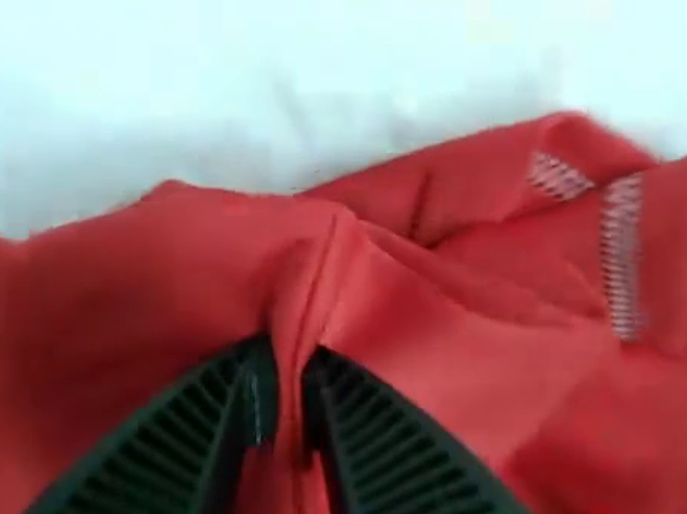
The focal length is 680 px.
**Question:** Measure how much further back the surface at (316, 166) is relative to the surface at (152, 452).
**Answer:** Roughly 0.047 m

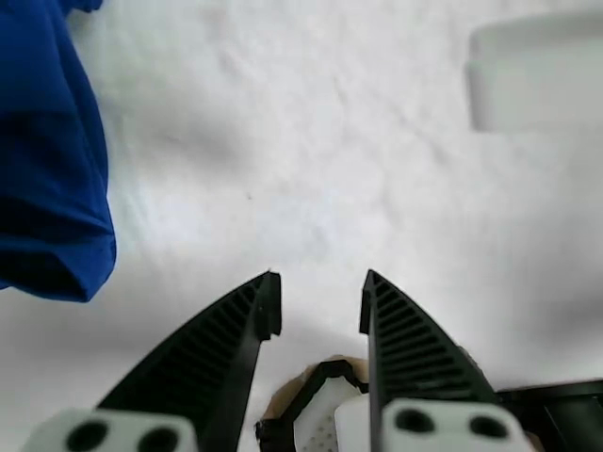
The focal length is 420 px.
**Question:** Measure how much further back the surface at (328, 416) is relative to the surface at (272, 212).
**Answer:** Roughly 0.058 m

